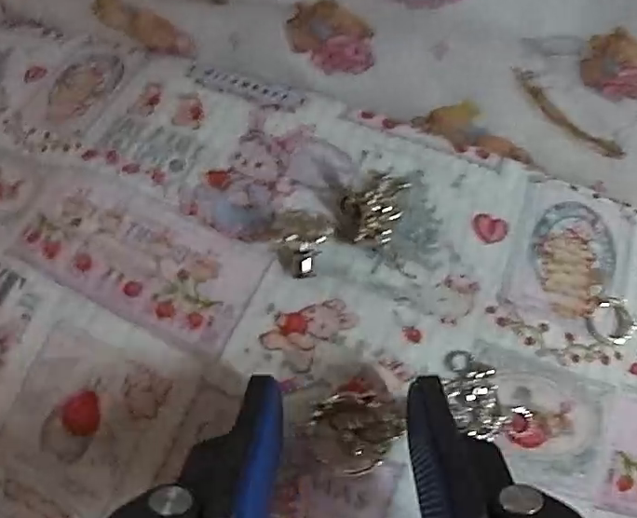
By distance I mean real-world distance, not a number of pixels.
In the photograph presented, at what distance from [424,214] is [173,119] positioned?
85mm

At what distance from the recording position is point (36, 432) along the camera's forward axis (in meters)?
0.128

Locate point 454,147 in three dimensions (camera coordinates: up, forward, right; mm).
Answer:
(35, 174, 43)

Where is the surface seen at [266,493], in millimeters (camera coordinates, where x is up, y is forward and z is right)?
(-44, 100, -10)

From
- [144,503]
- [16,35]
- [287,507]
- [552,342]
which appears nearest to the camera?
[144,503]

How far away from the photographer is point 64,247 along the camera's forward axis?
0.153 m

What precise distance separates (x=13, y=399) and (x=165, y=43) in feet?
0.431

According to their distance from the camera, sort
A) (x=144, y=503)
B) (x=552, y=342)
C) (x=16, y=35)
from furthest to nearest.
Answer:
(x=16, y=35) → (x=552, y=342) → (x=144, y=503)

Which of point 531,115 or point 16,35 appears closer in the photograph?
point 531,115

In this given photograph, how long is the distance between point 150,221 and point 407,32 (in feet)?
0.298

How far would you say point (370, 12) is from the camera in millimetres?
150

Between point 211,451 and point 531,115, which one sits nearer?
point 211,451

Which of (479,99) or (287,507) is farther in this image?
(479,99)

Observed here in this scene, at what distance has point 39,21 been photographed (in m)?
0.204

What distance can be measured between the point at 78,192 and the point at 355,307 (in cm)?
9.0

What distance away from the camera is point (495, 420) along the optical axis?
0.134 meters

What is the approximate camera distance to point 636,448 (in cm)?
12.8

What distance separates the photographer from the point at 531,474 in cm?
12.7

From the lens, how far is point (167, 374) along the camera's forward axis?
0.452 feet

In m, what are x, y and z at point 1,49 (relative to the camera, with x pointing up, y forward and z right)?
(0.087, 0.203, -0.135)

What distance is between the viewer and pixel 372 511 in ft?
0.405
